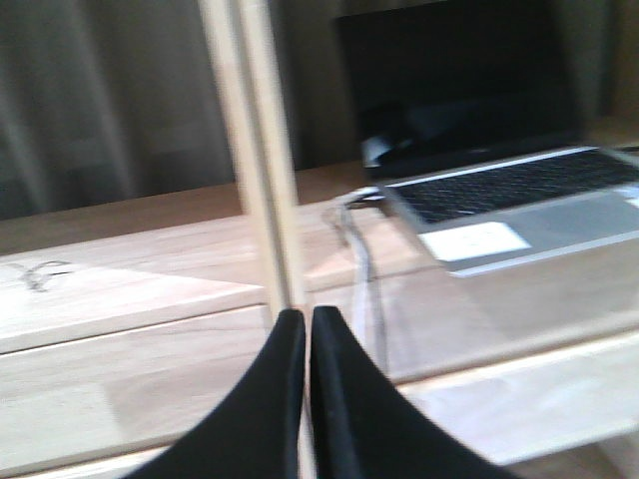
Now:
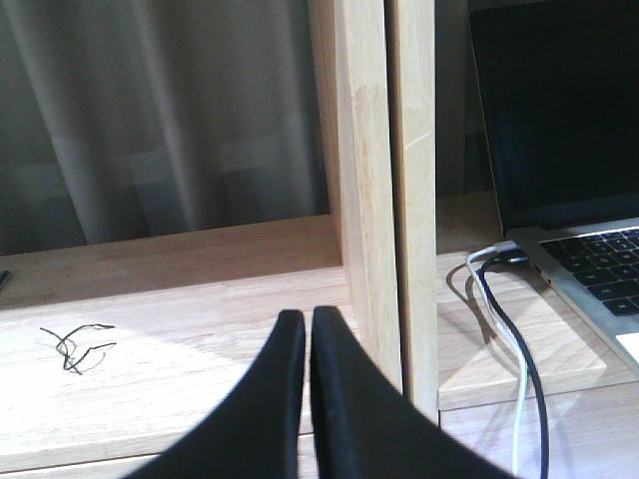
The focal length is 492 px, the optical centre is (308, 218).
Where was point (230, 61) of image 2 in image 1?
[155, 59]
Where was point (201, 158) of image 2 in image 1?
[135, 140]
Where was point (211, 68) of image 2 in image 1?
[140, 64]
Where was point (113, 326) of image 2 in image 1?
[68, 262]
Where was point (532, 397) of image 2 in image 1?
[368, 277]
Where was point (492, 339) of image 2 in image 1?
[346, 247]
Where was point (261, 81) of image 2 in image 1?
[182, 75]
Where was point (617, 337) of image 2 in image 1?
[423, 235]
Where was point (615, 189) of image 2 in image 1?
[448, 148]
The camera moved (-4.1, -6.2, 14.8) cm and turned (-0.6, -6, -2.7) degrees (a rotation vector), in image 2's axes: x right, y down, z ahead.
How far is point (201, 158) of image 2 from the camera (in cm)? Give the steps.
Match in image 1: (135, 140)
Lens distortion: small
With the camera's turn undone = (135, 140) rotated by (0.6, 6, 2.7) degrees = (195, 130)
Parallax in y = 130 - 158 = -28 px
Pixels from centre = 130 - 218 = -88 px
Depth = (focal length * move down - pixels from centre * move ahead) / parallax = (492 * (-6.2) - (-88) * 14.8) / (-28) = (-3050.4 - (-1302.4)) / (-28) = -1748 / (-28) = 62.4 cm
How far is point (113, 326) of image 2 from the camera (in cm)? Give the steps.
Match in image 1: (68, 262)
Lens distortion: small
With the camera's turn undone = (68, 262) rotated by (0.6, 6, 2.7) degrees = (127, 245)
Parallax in y = 245 - 326 = -81 px
Pixels from centre = 245 - 218 = 27 px
Depth = (focal length * move down - pixels from centre * move ahead) / parallax = (492 * (-6.2) - 27 * 14.8) / (-81) = (-3050.4 - 399.6) / (-81) = -3450 / (-81) = 42.6 cm
